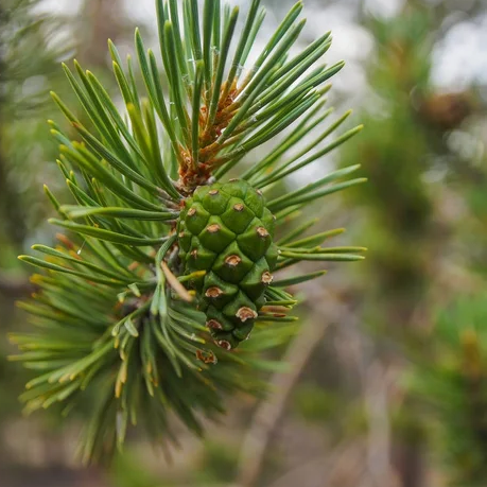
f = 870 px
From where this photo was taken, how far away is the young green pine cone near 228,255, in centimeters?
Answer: Maybe 20.9 centimetres.
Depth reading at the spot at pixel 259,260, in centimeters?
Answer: Estimated at 21.3 centimetres.
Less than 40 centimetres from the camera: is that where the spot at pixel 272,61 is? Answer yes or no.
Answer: yes
